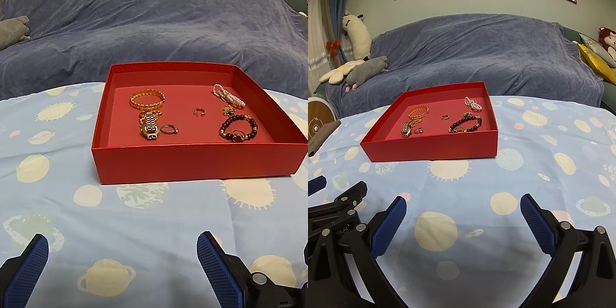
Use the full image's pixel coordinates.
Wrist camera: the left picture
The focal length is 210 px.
The depth of the gold watch seen at (150, 127) is 259 mm.
The camera is separated from the shallow red tray seen at (197, 161) by 198 mm.
Comparing how far the surface at (140, 40) and the surface at (77, 16) are from the camera, the farther is the surface at (77, 16).
